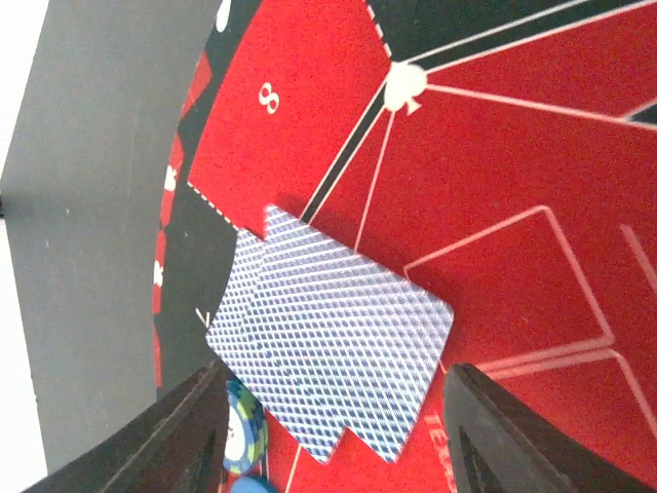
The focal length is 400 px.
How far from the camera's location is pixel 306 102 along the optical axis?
152mm

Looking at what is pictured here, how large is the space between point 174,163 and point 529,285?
0.628 feet

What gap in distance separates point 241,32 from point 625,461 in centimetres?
19.8

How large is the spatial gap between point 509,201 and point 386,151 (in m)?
0.04

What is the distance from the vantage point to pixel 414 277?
0.13m

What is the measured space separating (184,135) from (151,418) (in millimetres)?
179

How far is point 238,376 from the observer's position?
0.18 m

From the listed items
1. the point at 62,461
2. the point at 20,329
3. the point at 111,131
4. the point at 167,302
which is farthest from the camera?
the point at 20,329

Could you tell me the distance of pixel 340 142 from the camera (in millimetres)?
142

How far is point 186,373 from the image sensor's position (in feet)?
0.75

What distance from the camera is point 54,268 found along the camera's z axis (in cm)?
41.3

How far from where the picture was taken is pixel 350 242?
5.58 inches

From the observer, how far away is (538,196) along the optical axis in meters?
0.10

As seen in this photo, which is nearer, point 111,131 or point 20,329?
point 111,131

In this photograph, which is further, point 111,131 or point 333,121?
point 111,131

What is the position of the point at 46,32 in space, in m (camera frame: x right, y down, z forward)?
(-0.265, -0.206, 0.380)

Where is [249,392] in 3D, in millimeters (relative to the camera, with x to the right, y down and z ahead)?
(-34, 67, 184)

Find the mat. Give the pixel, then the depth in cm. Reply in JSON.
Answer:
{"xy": [493, 134], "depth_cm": 10.6}
